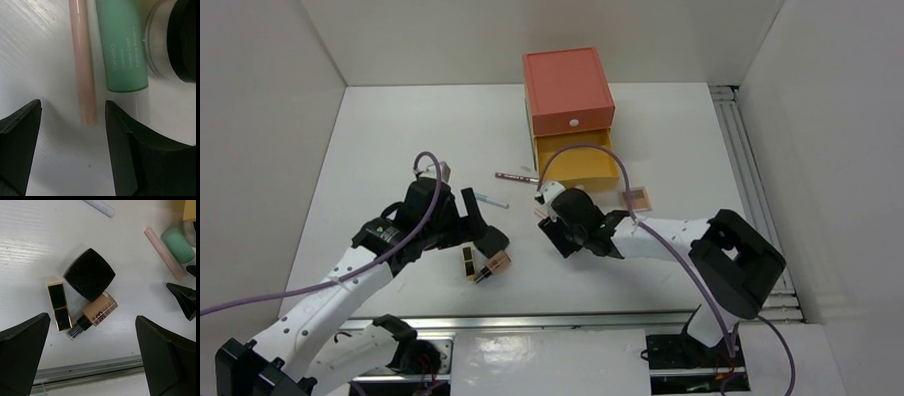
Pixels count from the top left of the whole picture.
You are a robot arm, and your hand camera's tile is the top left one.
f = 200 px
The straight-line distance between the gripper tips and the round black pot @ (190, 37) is nine centimetres.
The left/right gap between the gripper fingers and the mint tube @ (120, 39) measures three centimetres to the right.
